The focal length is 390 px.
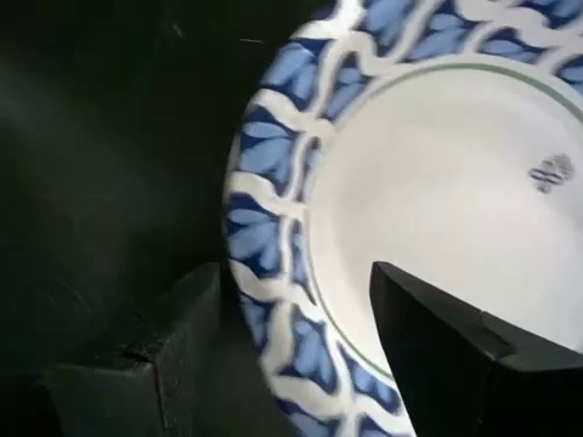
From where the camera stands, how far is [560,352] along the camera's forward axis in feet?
0.208

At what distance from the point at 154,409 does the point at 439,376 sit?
51 mm

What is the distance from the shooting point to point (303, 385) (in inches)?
4.89

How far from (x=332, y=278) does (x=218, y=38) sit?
0.106 m

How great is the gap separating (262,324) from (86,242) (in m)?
0.087

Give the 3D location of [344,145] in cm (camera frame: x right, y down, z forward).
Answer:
(1.9, -2.7, 14.6)

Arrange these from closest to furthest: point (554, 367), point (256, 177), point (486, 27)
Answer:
point (554, 367) → point (256, 177) → point (486, 27)

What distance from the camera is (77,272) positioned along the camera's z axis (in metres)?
0.158

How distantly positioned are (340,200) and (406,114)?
0.041 m

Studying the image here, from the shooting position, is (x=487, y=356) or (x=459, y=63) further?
(x=459, y=63)

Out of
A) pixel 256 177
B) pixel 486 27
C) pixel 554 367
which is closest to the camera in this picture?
pixel 554 367

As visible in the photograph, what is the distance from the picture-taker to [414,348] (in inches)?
3.27

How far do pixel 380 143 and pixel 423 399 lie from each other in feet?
0.315

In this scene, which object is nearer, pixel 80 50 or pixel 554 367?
pixel 554 367

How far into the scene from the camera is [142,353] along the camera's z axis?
0.060 meters

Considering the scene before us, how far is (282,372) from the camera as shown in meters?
0.122

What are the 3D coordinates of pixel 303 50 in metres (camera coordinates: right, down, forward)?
(0.003, -0.052, 0.122)

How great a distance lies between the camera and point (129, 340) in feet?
0.209

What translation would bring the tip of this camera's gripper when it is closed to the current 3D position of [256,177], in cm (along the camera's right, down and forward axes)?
(-1.5, -3.2, 1.3)

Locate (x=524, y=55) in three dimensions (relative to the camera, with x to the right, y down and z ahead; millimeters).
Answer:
(84, -59, 148)

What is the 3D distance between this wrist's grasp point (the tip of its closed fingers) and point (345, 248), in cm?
4.6

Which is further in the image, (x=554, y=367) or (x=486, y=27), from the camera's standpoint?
(x=486, y=27)

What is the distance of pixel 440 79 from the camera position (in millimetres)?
150

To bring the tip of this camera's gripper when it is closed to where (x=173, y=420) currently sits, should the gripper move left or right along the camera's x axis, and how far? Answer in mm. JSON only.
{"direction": "left", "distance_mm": 25}

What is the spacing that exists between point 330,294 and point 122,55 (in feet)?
0.417

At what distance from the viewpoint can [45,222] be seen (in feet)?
0.510

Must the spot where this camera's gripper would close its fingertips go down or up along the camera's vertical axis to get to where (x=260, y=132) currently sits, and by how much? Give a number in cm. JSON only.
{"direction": "up", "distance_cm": 4.5}
